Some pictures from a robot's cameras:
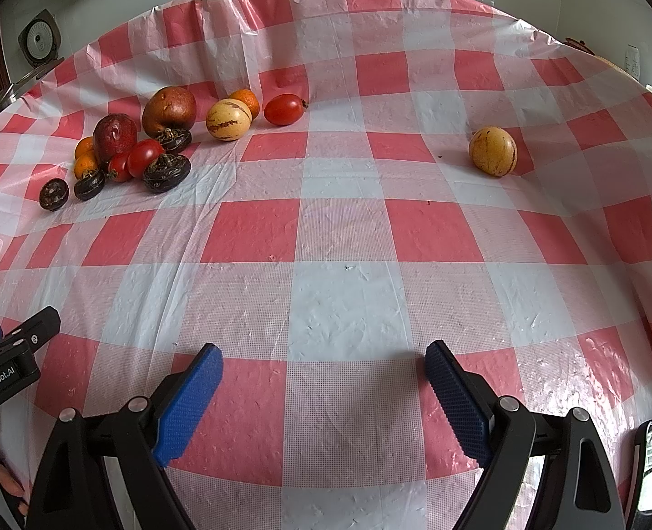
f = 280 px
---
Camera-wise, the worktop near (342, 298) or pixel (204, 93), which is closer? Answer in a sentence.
That would be the worktop near (342, 298).
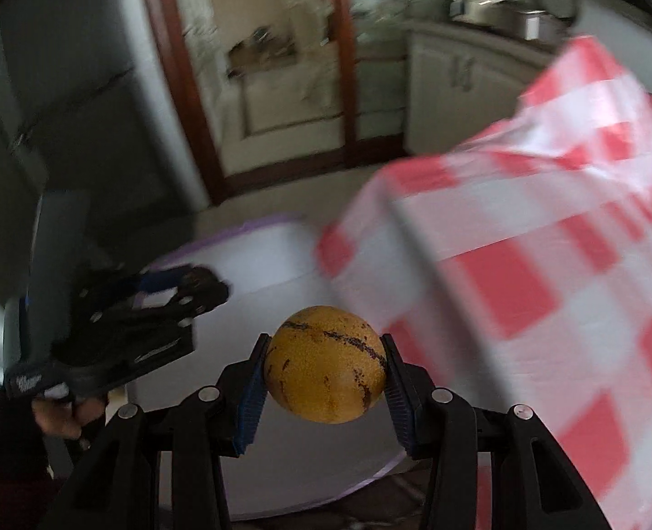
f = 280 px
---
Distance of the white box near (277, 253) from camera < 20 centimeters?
nope
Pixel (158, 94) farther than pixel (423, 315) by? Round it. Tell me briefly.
By about 75 centimeters.
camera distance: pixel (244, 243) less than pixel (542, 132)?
nope
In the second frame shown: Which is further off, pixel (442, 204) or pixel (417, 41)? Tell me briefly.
Pixel (417, 41), I'd say.
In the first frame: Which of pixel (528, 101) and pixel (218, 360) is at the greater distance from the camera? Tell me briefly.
Looks like pixel (528, 101).
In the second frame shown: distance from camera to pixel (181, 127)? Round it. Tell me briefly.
108 centimeters.
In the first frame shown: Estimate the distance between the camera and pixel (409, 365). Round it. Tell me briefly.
Approximately 11 centimeters.
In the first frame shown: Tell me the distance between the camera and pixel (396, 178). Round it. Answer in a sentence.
The camera is 20 centimeters from pixel (396, 178).
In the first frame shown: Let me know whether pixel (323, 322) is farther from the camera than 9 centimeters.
yep
